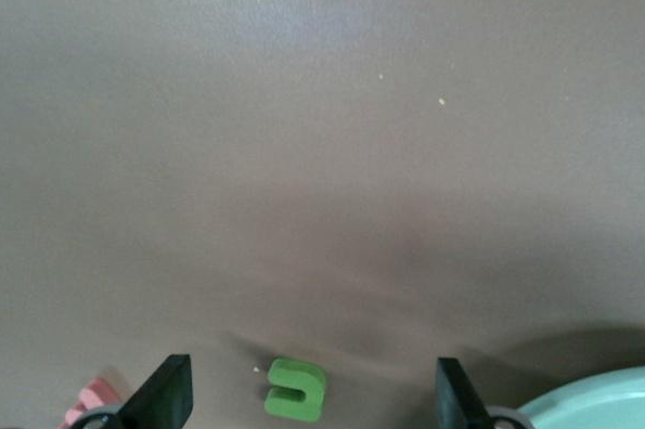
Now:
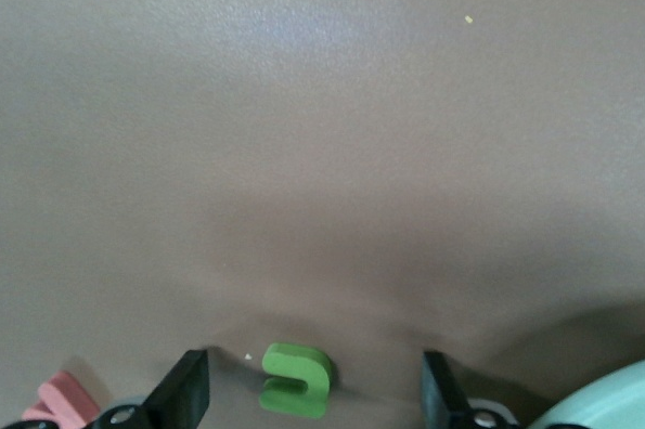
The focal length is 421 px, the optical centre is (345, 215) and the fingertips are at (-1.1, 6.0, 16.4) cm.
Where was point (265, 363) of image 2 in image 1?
[270, 376]
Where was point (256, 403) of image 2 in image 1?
[262, 407]
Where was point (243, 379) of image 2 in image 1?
[251, 386]
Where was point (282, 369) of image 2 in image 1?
[284, 381]
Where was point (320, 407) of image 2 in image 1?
[316, 412]
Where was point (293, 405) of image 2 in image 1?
[293, 410]
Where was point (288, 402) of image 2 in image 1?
[289, 408]
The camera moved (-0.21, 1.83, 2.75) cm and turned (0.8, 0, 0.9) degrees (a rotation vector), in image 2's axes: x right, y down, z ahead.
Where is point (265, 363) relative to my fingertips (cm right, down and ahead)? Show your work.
Same point in image 1: (270, 376)
Lens distortion: small
With the camera's turn undone = (270, 376) rotated by (-0.8, 0, -0.9) degrees = (272, 384)
Disparity in y = 384 - 363 = 21 px
Pixels from centre = 384 - 215 = 169 px
Depth = (focal length · move down - pixels from centre · move ahead) / disparity = (421 · 1.83 - 169 · 2.75) / 21 = (770.43 - 464.75) / 21 = 305.68 / 21 = 14.6 cm
Right of the camera = (x - centre x) · depth / focal length = (265 - 345) · 14.6 / 421 = -2.8 cm
Down from the camera = (y - centre y) · depth / focal length = (363 - 215) · 14.6 / 421 = 5.1 cm
Offset = (right, down, depth) - fingertips = (-2.8, 5.1, 14.6) - (-1.1, 6.0, 16.4) = (-1.7, -0.9, -1.8) cm
Would the fingertips close on that exact spot? maybe
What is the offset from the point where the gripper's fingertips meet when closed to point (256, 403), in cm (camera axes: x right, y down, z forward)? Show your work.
Same point in image 1: (262, 407)
Lens distortion: small, but the parallax is too slight for a reliable depth
Depth by eye ≈ 15.4 cm
Right of the camera = (x - centre x) · depth / focal length = (256 - 345) · 15.4 / 421 = -3.3 cm
Down from the camera = (y - centre y) · depth / focal length = (403 - 215) · 15.4 / 421 = 6.9 cm
Offset = (right, down, depth) - fingertips = (-3.3, 6.9, 15.4) - (-1.1, 6.0, 16.4) = (-2.2, 0.9, -1.0) cm
Would the fingertips close on that exact spot? maybe
